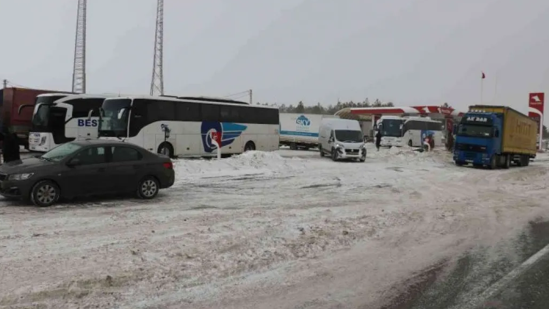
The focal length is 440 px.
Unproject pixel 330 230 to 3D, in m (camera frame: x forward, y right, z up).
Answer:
(8.55, 1.09, -1.46)

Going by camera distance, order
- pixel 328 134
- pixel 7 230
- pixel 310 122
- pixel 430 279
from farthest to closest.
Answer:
pixel 310 122, pixel 328 134, pixel 7 230, pixel 430 279

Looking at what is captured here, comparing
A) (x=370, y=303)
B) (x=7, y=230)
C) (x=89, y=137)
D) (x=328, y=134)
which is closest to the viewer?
(x=370, y=303)

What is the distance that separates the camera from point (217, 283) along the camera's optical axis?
5.56m

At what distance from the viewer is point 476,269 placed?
646 centimetres

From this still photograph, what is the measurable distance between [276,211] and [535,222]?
5.97m

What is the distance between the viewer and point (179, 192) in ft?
43.1

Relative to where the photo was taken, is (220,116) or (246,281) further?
(220,116)

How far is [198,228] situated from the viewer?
844 centimetres

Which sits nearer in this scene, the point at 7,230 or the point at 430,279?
the point at 430,279

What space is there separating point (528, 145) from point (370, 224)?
27108mm

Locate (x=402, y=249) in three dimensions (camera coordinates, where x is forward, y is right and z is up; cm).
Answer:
(748, 215, -160)

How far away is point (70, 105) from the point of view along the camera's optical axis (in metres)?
22.8

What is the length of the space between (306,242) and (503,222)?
5.22 meters

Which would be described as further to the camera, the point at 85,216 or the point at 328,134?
the point at 328,134

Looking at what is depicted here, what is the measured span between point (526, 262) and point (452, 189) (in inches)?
373

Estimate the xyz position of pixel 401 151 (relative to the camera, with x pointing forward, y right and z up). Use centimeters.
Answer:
(3236, 926, 22)

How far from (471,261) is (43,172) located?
29.3ft

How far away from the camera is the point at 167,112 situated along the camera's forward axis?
71.3 ft

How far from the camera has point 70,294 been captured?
4965 mm

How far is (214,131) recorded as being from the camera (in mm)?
24019

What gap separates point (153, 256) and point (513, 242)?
6403 mm

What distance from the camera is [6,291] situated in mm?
4987
